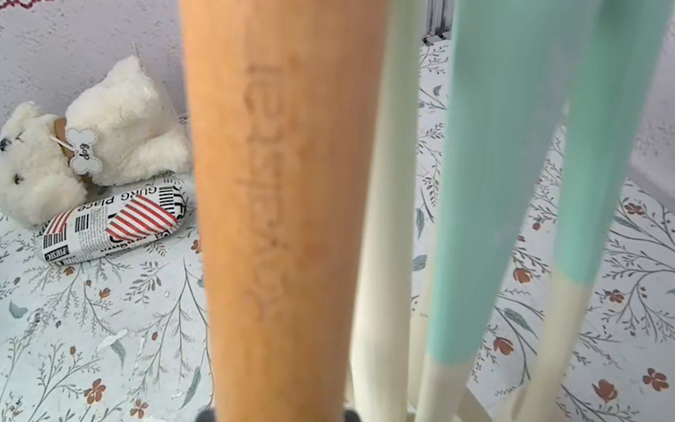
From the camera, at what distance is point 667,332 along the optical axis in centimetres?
46.0

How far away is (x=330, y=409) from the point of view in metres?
0.075

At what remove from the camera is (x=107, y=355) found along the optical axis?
0.454 meters

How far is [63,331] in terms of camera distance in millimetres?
470

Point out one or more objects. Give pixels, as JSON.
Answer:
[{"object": "skimmer", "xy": [265, 187]}]

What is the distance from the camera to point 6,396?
0.431 metres

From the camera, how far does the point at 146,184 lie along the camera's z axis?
59.6 centimetres

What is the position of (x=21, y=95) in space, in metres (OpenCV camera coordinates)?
(-0.459, -0.156, 0.656)

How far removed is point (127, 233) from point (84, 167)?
103 millimetres

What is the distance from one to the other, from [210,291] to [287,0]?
0.127 feet

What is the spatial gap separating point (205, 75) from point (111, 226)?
1.685ft

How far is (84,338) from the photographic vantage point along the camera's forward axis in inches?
18.38

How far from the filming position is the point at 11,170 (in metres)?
0.518

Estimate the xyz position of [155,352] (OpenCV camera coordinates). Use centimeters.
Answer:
(-17.1, 12.0, 45.5)

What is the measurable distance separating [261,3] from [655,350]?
0.496 metres
